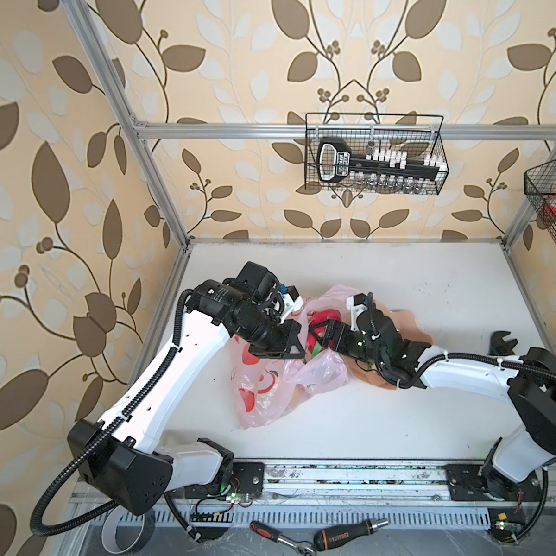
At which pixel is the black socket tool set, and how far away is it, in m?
(377, 170), 0.859 m
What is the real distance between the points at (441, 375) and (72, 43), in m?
1.039
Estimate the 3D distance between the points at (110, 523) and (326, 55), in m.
1.109
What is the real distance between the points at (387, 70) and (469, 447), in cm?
92.3
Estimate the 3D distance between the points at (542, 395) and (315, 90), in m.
0.813
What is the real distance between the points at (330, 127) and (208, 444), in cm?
81.0
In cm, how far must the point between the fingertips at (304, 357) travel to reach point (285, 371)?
5.0
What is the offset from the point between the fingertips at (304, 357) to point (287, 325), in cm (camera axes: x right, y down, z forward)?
-2.7, -7.5, -7.0
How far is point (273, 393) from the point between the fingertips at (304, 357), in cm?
12.2
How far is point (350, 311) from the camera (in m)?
0.788
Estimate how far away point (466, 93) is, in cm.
87.2
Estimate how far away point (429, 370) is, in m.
0.594
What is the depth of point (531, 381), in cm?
50.2
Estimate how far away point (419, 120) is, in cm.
91.7
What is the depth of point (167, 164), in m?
1.031
